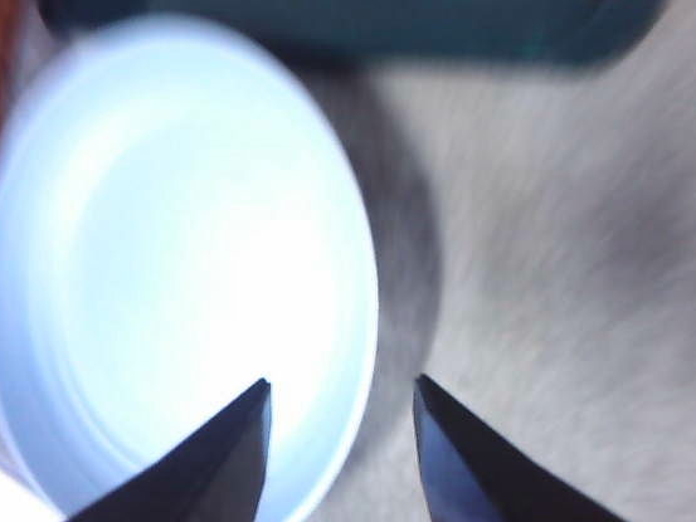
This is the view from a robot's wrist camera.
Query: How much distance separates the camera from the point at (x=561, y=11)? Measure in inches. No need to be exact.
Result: 6
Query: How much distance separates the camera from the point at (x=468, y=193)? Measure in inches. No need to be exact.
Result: 7
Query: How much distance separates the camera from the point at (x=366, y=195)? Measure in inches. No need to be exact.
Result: 7
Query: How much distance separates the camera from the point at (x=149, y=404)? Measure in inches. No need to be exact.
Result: 9
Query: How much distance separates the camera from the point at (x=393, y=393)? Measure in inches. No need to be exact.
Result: 7
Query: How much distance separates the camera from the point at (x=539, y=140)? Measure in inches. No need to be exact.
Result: 6
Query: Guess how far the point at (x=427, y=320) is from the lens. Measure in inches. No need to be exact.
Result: 7
